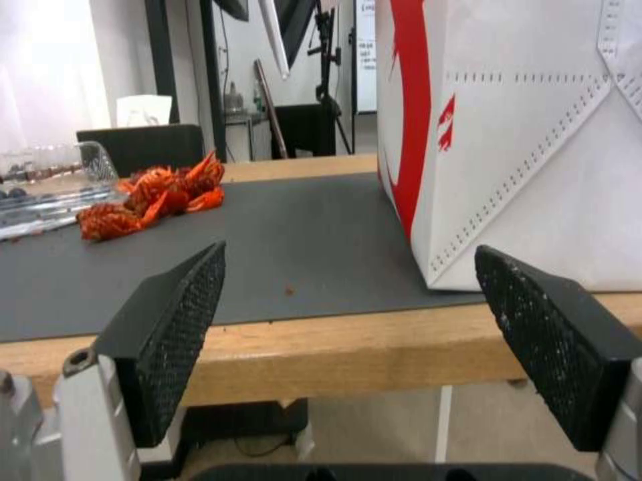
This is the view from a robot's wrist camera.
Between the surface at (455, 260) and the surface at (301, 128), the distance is 2.6 metres.
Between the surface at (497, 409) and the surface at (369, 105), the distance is 1.8 metres.
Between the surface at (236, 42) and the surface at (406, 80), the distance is 2.7 metres.
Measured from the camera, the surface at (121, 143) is 0.7 metres away.
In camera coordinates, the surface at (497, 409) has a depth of 1.2 metres.
